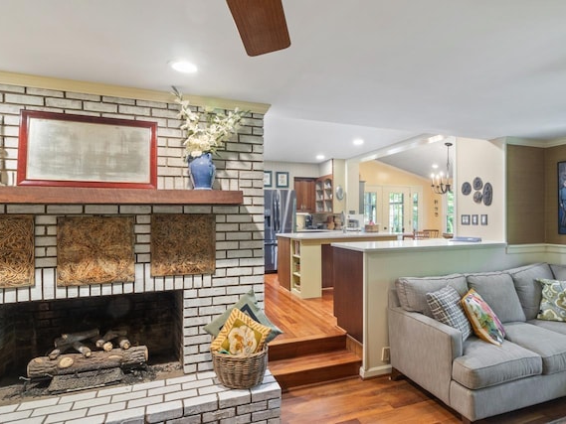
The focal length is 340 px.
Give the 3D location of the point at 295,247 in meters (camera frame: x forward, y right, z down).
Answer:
(4.91, 0.19, 0.51)

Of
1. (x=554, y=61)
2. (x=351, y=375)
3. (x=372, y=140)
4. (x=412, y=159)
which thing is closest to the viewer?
(x=554, y=61)

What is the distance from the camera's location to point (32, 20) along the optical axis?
5.10 feet

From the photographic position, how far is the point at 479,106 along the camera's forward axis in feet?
8.74

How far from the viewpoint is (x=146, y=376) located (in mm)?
2384

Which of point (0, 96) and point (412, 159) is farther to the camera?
point (412, 159)

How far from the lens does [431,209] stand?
9538 mm

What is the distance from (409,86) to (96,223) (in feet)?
7.36

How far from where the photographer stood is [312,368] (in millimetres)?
2839

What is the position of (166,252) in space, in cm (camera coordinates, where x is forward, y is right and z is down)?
(236, -79, 28)

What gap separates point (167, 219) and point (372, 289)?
178cm

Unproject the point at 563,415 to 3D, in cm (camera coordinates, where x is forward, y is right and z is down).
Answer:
(239, 201, 146)

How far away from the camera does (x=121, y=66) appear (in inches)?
79.0

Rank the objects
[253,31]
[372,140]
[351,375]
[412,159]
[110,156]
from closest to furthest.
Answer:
1. [253,31]
2. [110,156]
3. [351,375]
4. [372,140]
5. [412,159]

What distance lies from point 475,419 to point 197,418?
1744 millimetres

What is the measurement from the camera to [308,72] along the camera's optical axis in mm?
2093

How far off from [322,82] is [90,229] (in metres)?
1.77

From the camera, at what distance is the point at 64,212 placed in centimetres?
217

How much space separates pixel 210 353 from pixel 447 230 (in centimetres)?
743

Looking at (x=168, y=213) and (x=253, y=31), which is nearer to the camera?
(x=253, y=31)

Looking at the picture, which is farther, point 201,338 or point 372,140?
point 372,140

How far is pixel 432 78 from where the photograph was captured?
214cm

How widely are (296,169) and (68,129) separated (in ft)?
19.2
